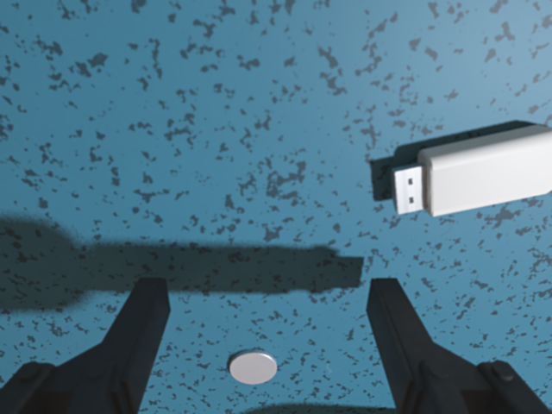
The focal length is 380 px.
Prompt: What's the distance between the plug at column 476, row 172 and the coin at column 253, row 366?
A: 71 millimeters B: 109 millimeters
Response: B

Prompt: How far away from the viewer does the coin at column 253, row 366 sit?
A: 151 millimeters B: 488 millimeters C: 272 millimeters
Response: A

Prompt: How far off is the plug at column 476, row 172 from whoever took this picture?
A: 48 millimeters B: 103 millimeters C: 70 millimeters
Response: B

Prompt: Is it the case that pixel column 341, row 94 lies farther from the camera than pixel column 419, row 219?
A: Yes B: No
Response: B

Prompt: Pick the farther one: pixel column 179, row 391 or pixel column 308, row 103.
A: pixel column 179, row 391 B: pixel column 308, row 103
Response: A

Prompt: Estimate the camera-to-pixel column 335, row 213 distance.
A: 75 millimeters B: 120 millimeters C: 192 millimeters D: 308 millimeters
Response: B

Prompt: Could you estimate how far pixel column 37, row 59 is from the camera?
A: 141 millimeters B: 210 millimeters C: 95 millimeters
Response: C

